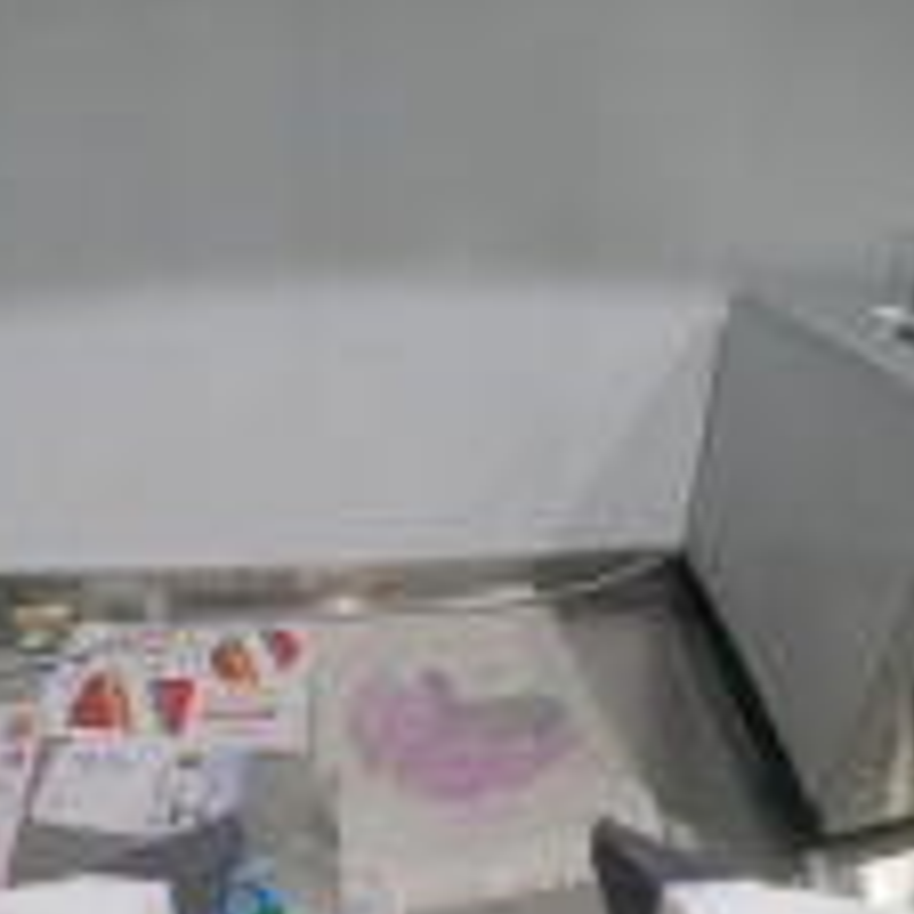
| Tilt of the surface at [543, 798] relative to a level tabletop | 1° |
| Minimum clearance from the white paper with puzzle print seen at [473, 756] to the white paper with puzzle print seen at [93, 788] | 56 mm |
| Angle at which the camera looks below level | 23° |
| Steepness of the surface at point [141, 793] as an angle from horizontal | 1° |
